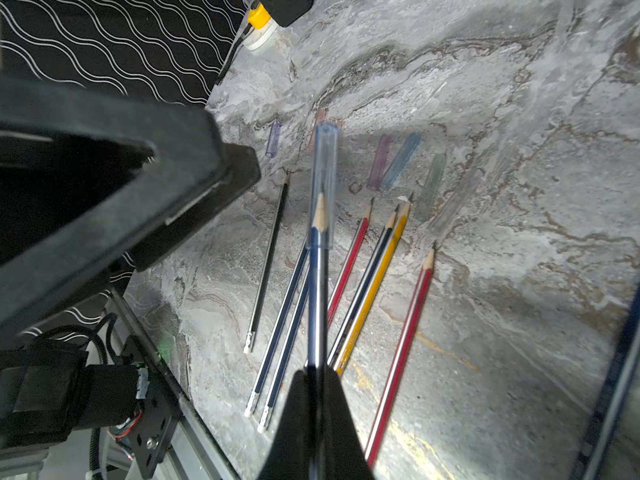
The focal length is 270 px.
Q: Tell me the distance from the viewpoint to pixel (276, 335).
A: approximately 9.5 inches
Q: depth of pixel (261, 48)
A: approximately 19.4 inches
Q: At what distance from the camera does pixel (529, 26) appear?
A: approximately 7.4 inches
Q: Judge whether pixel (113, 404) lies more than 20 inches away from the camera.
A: no
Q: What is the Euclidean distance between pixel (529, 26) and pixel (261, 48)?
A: approximately 17.4 inches
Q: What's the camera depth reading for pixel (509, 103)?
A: approximately 7.1 inches
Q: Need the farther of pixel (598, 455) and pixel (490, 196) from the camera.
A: pixel (490, 196)
